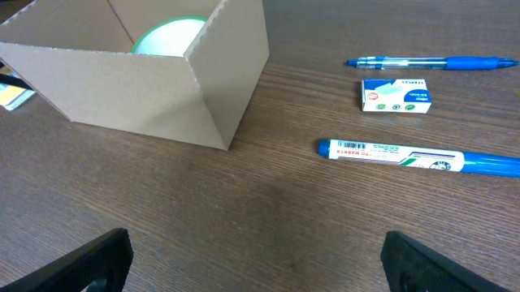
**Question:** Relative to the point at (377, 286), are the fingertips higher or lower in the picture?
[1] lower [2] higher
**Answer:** 2

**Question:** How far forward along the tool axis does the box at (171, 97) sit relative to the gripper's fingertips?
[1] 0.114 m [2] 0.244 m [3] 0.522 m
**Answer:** 1

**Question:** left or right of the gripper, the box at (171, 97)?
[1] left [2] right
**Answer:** 1

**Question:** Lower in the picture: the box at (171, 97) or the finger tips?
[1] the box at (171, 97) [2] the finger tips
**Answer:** 2

